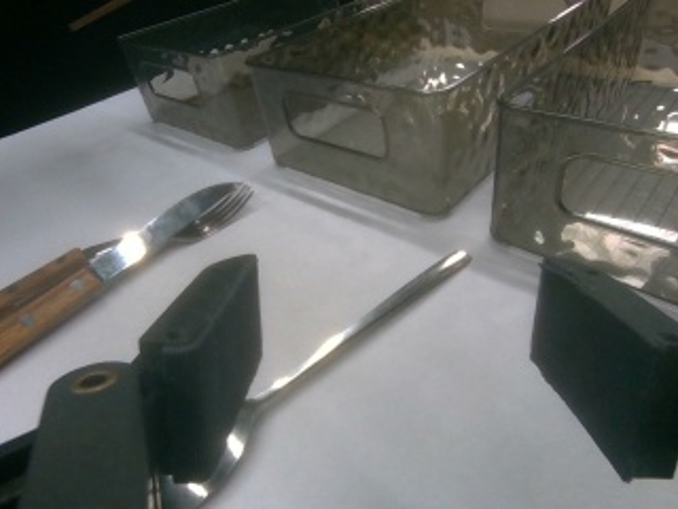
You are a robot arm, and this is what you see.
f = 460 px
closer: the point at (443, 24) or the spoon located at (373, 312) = spoon located at (373, 312)
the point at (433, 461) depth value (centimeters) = 16
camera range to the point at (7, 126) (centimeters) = 53
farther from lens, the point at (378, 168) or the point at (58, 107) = point at (58, 107)
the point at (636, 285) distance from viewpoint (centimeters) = 20
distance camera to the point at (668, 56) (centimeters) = 35
